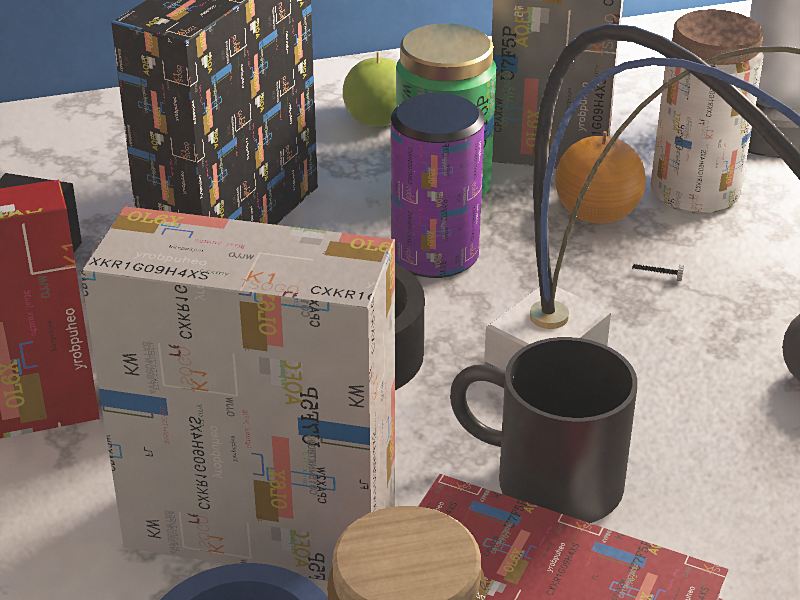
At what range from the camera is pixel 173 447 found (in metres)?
0.804

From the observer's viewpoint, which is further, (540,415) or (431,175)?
(431,175)

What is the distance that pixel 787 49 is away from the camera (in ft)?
2.655

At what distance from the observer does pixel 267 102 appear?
3.508ft

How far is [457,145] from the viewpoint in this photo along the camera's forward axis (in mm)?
1012

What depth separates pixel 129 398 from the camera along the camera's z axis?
0.789 meters

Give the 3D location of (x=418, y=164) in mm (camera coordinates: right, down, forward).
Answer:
(13, -94, 1022)

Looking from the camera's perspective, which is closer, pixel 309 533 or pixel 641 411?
pixel 309 533

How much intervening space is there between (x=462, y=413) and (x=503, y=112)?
0.356m

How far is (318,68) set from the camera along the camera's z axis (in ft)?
4.408

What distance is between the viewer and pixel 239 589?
0.782 m

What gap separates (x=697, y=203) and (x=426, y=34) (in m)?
0.246

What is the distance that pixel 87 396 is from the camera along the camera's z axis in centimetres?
94.0

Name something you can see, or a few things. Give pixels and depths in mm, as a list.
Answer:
- bolt (661, 270): 1078 mm
- can (436, 183): 1027 mm

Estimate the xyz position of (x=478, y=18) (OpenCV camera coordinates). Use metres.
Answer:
(0.074, -0.265, 1.386)

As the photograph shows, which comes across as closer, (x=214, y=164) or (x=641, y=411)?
(x=641, y=411)

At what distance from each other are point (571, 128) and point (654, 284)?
17.1cm

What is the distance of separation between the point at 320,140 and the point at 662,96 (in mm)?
293
